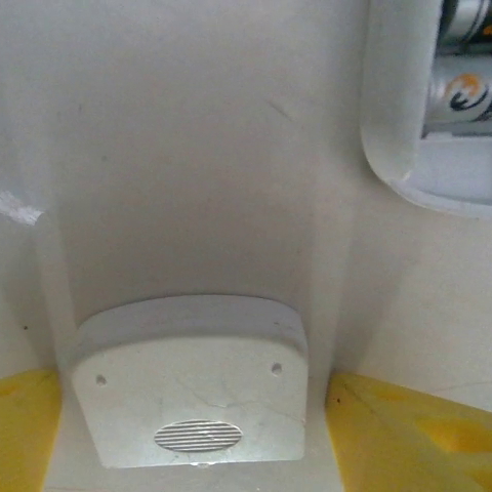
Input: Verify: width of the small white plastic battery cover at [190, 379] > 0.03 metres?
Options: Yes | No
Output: Yes
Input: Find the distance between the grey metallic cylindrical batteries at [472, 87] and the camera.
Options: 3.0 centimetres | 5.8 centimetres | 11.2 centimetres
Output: 5.8 centimetres
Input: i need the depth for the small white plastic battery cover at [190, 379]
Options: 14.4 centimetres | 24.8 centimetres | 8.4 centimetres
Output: 8.4 centimetres
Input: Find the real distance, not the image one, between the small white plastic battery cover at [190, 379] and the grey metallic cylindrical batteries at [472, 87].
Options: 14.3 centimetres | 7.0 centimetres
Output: 7.0 centimetres
